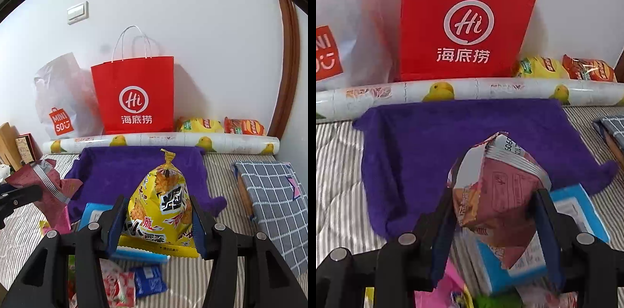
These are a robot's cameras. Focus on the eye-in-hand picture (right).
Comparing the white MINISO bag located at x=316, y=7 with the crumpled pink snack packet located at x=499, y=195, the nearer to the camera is the crumpled pink snack packet.
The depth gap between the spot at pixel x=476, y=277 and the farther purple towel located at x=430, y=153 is 11 cm.
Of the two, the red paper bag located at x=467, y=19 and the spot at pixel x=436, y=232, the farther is the red paper bag located at x=467, y=19.
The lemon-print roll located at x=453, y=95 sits 38 cm from the camera.
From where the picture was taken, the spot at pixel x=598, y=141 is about 44 cm away.
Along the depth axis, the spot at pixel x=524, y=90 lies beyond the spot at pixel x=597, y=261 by 36 cm.
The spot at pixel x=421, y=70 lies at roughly 40 cm from the camera.
